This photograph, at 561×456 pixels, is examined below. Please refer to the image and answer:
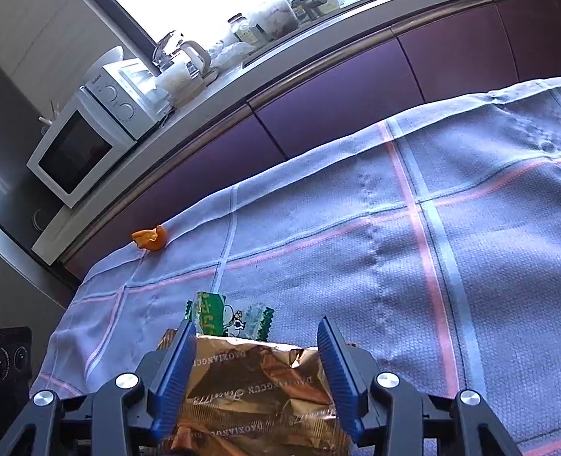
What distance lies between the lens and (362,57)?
50.3cm

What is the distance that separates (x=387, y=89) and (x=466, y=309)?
55.8 centimetres

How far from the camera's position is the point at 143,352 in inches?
9.10

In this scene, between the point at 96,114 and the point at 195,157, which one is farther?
the point at 96,114

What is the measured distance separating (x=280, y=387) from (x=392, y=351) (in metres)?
0.057

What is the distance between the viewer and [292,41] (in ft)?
1.772

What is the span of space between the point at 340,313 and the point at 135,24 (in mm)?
1307

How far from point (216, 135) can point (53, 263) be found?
677 mm

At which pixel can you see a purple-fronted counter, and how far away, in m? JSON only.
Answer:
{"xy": [396, 67], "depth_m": 0.515}

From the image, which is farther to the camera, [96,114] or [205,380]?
[96,114]

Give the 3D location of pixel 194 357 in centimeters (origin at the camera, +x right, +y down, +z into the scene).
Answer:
(-3.5, 5.4, 10.9)

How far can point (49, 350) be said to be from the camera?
35.4 cm

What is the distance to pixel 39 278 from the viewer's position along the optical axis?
2.197ft

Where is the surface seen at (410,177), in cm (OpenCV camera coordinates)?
(9.4, -3.8, 19.7)

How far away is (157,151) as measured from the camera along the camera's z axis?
0.577m

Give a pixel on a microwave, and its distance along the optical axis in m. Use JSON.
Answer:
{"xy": [87, 142], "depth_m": 0.721}

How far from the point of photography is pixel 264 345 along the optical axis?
0.393ft

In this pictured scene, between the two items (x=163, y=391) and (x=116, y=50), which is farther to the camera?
(x=116, y=50)

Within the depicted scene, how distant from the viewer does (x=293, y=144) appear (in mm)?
603
